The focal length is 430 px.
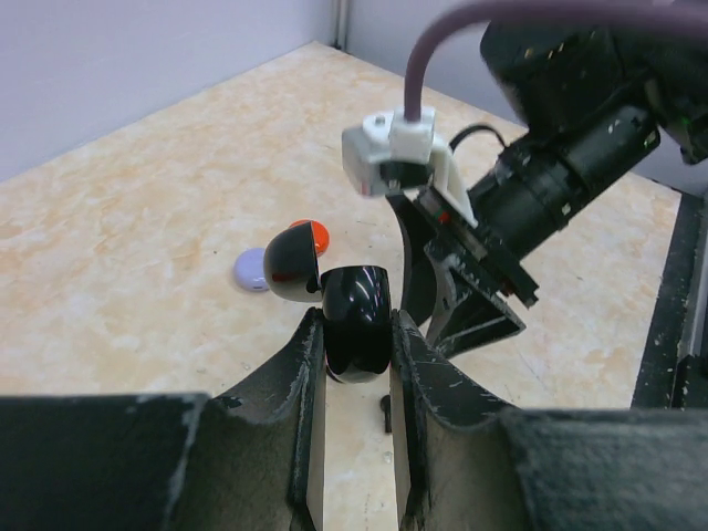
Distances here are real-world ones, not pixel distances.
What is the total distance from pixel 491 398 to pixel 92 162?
61.4 cm

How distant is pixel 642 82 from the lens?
220mm

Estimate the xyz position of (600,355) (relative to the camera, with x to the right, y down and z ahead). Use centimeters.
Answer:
(24.5, 9.1, 43.7)

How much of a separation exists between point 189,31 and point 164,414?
72.0cm

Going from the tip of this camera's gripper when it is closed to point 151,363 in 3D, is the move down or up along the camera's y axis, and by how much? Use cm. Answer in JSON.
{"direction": "down", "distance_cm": 6.7}

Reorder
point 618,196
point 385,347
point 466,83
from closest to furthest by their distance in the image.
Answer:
point 385,347 < point 618,196 < point 466,83

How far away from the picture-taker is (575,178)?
0.800 ft

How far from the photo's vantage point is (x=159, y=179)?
1.770 ft

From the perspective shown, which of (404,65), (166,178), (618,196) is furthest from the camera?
(404,65)

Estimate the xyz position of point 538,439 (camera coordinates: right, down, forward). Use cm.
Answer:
(1.4, 1.4, 3.4)

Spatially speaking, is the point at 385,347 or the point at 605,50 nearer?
the point at 385,347

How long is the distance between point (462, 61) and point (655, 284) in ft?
1.655

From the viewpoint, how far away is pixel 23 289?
1.361 ft

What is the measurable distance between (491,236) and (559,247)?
1.155 feet

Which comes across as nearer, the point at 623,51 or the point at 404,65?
the point at 623,51

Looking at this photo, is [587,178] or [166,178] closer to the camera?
[587,178]

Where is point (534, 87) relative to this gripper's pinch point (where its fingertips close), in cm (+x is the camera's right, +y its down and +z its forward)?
(8.5, -10.7, 6.2)

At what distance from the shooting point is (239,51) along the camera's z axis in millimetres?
715

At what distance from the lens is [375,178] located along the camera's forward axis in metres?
0.210

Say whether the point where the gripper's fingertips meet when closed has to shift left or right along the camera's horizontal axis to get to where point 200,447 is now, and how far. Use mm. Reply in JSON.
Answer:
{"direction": "left", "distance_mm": 17}

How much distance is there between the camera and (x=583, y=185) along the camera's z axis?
0.244 meters

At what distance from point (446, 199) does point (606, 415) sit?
0.209m

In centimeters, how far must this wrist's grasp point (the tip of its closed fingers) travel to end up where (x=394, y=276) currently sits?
33.0

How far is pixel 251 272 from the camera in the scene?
1.426 feet

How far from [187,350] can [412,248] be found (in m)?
0.233

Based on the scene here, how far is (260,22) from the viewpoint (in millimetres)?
719

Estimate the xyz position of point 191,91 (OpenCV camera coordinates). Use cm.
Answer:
(-26.4, -27.5, 67.5)
